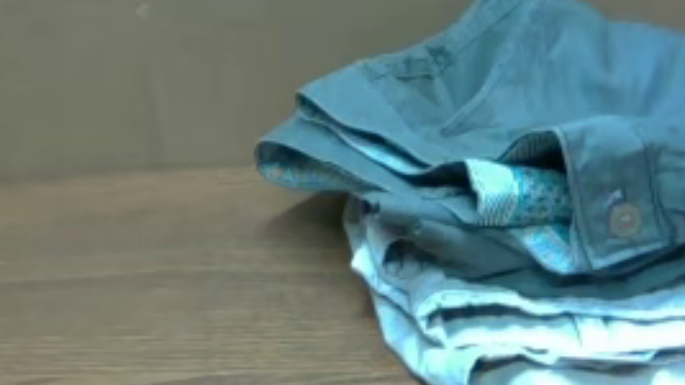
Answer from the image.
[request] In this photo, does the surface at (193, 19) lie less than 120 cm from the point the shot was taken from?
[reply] yes
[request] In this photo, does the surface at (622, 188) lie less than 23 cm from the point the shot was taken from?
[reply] no
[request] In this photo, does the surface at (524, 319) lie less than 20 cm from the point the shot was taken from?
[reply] no
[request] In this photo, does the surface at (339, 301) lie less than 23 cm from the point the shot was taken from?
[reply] no
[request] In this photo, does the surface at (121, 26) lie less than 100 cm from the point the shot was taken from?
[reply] yes
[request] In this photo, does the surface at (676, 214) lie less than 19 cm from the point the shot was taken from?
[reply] no
